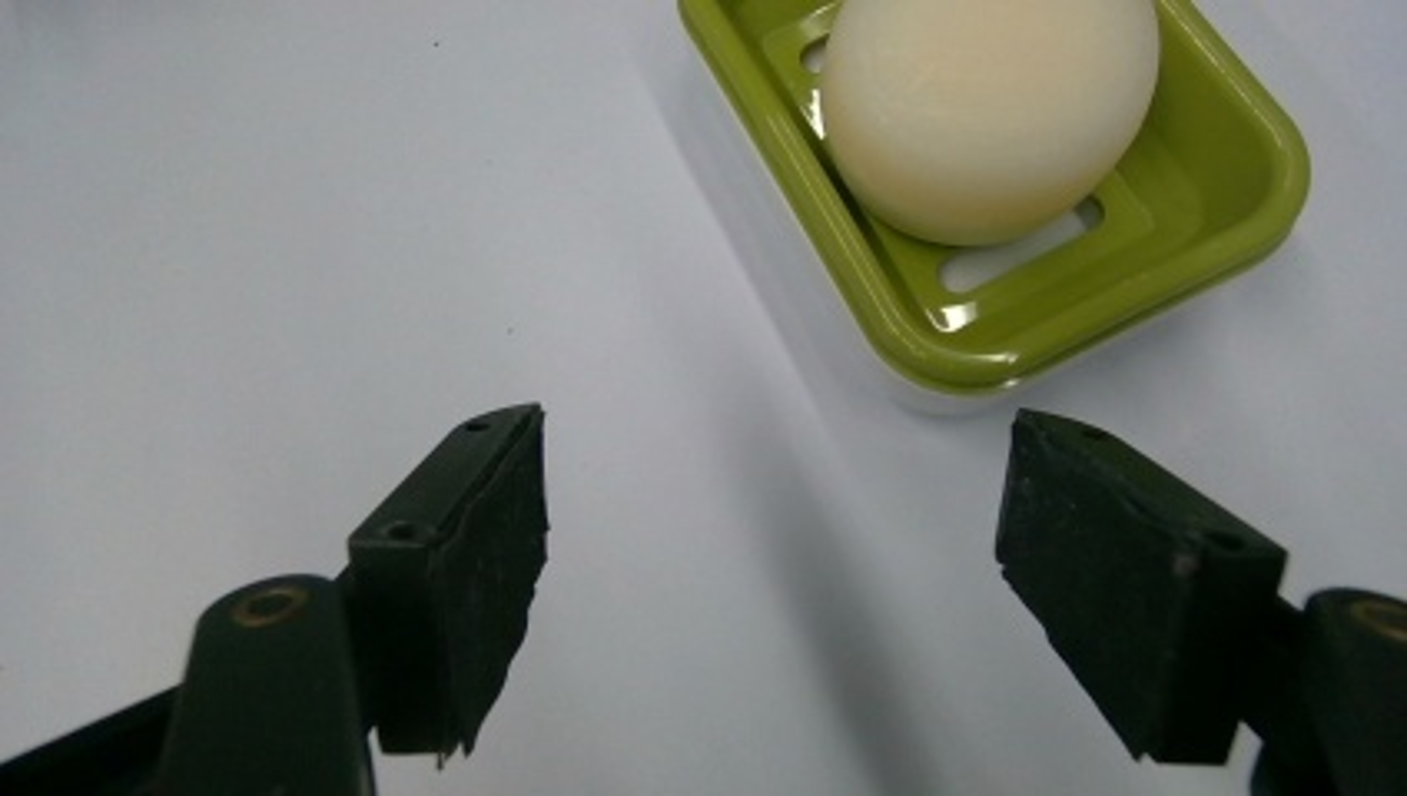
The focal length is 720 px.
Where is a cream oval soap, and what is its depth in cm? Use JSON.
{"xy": [990, 107], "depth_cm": 13.6}
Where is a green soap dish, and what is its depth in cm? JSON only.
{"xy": [1229, 184], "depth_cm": 14.8}
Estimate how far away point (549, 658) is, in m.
0.17
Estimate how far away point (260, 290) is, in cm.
20.1
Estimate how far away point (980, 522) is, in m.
0.16
